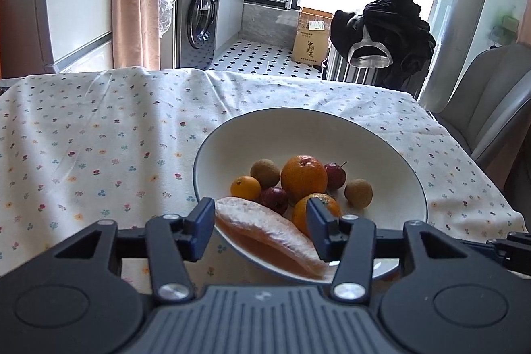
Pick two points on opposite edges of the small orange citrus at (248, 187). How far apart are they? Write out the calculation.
Real size ≈ 2.4 cm
Opposite edges: (232, 183), (260, 191)
Apparent size = sqrt((260 - 232)^2 + (191 - 183)^2) = 29 px
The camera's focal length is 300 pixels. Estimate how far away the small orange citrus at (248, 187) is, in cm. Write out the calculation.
Depth = focal length * real size / apparent size = 300 * 2.4 / 29 = 24.8 cm
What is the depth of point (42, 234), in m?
0.18
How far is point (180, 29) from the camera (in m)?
1.56
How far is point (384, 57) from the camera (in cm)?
107.9
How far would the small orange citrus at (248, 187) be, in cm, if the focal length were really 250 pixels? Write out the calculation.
Depth = focal length * real size / apparent size = 250 * 2.4 / 29 = 20.7 cm
